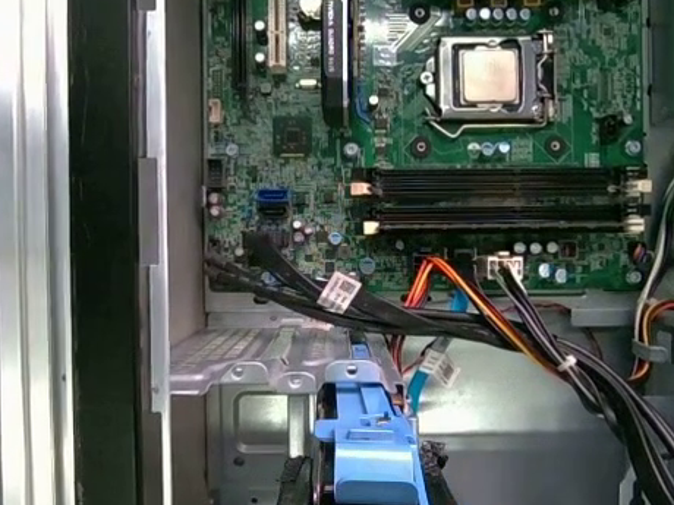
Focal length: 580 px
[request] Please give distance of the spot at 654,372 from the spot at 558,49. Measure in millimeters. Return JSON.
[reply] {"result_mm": 184}
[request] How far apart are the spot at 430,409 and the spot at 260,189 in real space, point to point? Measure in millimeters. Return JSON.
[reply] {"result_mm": 162}
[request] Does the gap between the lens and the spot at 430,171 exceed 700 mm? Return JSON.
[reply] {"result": false}
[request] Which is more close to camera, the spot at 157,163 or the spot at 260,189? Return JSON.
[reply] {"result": "spot at 157,163"}
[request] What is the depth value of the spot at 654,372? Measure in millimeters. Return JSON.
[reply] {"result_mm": 306}
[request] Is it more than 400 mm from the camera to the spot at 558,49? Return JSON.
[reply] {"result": false}
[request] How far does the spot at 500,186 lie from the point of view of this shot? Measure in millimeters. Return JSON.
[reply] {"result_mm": 317}
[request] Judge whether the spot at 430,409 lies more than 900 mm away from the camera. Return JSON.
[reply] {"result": false}
